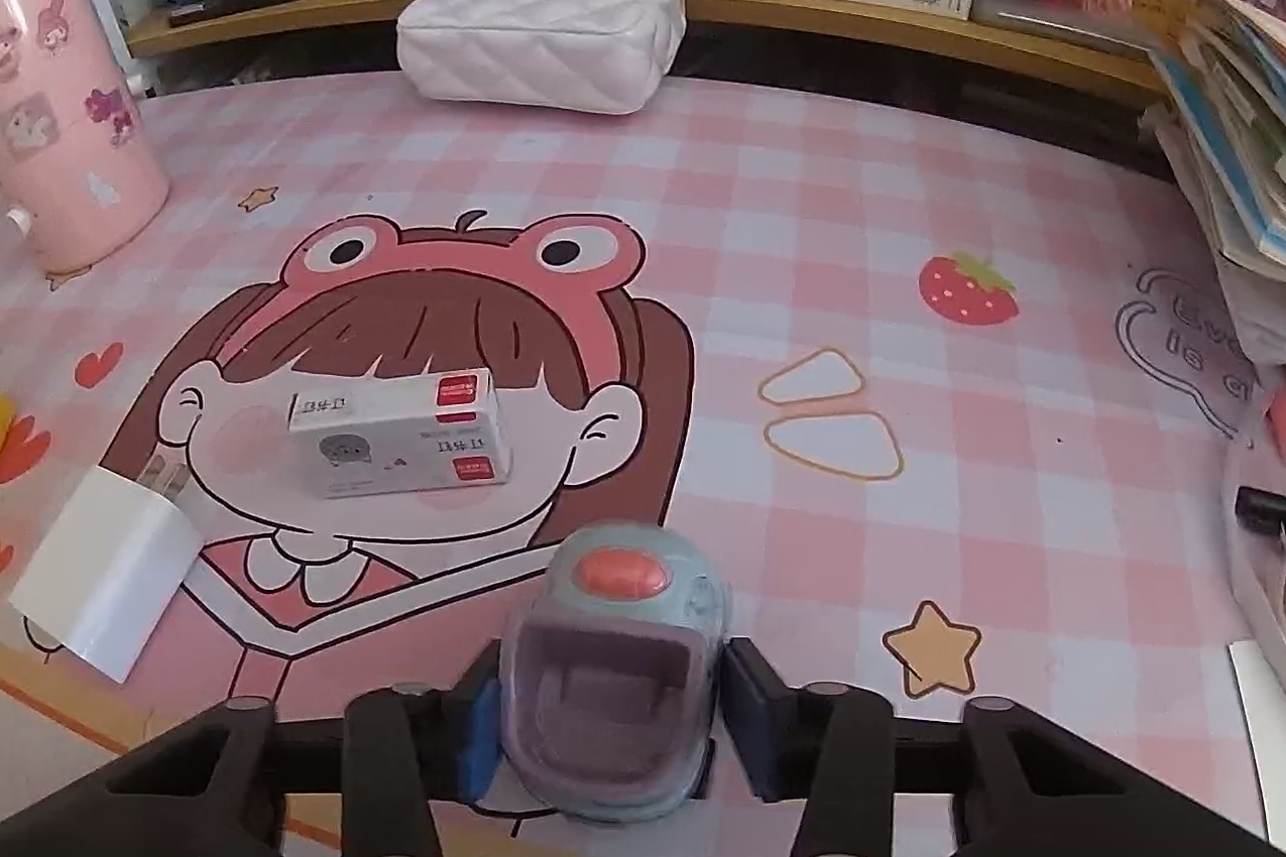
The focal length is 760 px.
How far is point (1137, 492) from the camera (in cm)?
18.6
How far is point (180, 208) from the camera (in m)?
0.31
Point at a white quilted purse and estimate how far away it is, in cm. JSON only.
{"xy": [540, 40], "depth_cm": 27.6}
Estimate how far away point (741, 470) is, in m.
0.20
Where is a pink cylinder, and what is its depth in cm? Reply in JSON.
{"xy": [51, 120], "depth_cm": 23.1}
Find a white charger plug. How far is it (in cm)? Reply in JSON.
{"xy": [111, 573], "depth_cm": 16.2}
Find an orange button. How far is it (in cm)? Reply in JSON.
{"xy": [621, 576], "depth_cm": 12.3}
